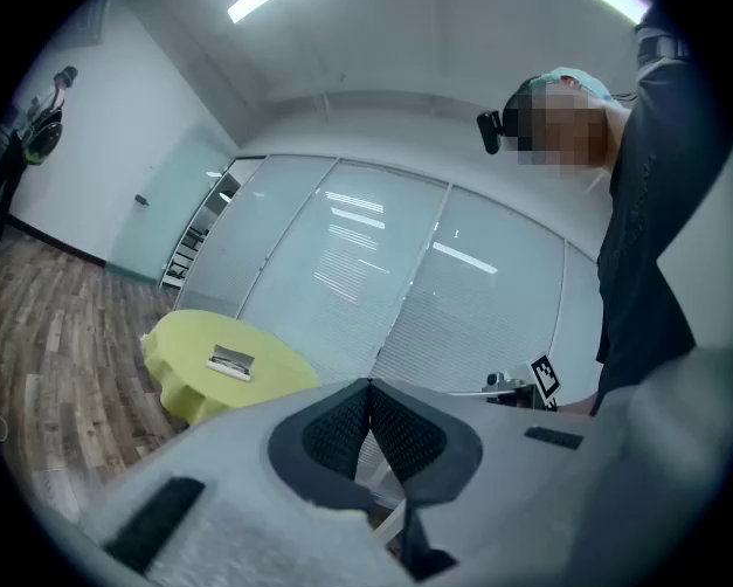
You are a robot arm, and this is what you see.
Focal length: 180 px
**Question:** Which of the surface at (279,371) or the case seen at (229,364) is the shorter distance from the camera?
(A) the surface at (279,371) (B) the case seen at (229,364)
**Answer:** (B) the case seen at (229,364)

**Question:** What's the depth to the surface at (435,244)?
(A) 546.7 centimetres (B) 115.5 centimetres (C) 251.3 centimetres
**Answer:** (B) 115.5 centimetres

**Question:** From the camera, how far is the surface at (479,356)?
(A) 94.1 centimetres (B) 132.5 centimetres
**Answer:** (A) 94.1 centimetres

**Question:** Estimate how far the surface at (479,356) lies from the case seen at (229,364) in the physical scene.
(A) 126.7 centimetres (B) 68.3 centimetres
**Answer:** (A) 126.7 centimetres

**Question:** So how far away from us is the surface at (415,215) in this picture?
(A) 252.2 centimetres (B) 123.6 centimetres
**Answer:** (B) 123.6 centimetres

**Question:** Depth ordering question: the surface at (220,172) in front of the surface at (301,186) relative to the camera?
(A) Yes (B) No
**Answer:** (B) No

